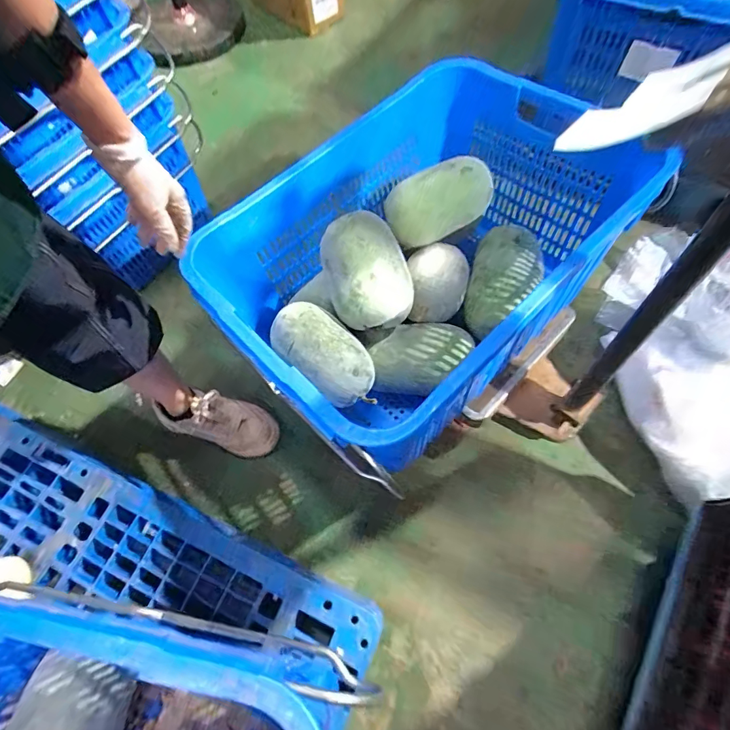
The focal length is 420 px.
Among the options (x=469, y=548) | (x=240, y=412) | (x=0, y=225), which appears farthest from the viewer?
(x=240, y=412)

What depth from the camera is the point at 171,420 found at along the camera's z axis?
2.579 ft

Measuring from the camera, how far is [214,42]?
1411 millimetres

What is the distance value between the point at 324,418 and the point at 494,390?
1.261 ft

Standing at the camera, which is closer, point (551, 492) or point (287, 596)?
point (287, 596)

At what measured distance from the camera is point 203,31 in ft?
4.640

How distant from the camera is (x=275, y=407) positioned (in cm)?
84.6

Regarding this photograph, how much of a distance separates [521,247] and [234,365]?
60.4cm

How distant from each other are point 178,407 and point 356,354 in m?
0.369

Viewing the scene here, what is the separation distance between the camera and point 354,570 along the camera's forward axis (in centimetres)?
71.9

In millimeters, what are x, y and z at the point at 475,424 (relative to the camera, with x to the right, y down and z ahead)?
(201, 107, 754)

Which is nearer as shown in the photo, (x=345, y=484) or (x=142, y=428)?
(x=345, y=484)

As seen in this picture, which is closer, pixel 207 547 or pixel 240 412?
pixel 207 547

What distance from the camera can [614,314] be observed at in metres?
0.823

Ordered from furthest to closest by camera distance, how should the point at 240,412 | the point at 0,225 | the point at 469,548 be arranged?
the point at 240,412
the point at 469,548
the point at 0,225

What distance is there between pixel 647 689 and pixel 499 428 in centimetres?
40.4

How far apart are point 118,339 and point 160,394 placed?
195 millimetres

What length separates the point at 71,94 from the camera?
36.5 centimetres

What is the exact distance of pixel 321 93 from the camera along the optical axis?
125.2 cm

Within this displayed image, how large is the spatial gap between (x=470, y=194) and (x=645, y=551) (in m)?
0.654

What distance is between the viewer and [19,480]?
0.687 m

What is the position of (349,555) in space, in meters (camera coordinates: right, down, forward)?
(-0.027, 0.333, 0.731)

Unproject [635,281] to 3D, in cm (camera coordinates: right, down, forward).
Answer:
(56.0, -17.3, 86.3)
